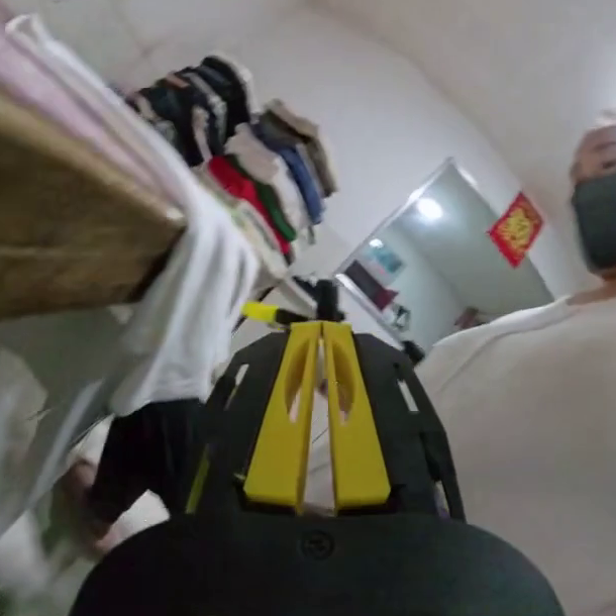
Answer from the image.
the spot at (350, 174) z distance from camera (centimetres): 176.5
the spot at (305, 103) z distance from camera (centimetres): 169.3
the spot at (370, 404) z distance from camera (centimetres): 8.1
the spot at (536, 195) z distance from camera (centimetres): 176.3
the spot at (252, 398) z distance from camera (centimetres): 8.4
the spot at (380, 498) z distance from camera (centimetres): 5.7
